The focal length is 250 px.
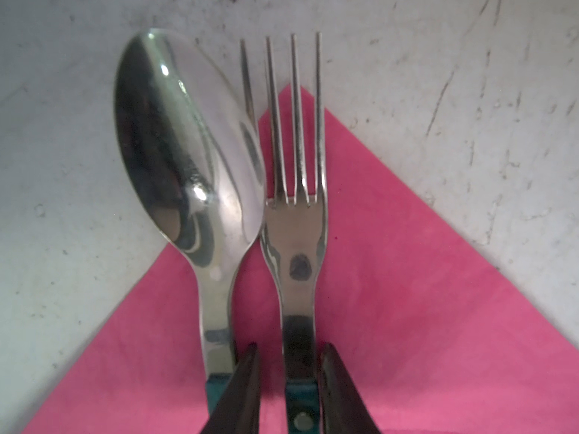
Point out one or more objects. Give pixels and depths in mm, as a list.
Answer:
- spoon [188, 156]: 67 mm
- fork [299, 189]: 84 mm

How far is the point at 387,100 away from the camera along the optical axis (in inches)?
3.27

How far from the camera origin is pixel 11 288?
98 mm

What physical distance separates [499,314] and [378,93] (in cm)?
8.5

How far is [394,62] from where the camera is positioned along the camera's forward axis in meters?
0.081

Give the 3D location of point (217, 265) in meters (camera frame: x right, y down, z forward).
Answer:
(-0.023, 0.014, 0.082)

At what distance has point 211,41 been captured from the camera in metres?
0.082

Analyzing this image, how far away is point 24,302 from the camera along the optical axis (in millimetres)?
99

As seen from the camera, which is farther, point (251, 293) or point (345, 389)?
point (251, 293)

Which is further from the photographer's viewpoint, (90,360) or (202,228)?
(90,360)

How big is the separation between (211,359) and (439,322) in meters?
0.082

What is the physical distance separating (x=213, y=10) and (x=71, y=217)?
0.084 m

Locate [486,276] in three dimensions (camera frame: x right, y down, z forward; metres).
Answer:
(0.069, 0.019, 0.087)

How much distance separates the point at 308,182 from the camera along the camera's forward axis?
84 millimetres

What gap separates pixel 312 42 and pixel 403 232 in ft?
0.216

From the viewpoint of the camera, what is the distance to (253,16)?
0.080 meters

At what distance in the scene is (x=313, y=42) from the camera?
8.1 cm
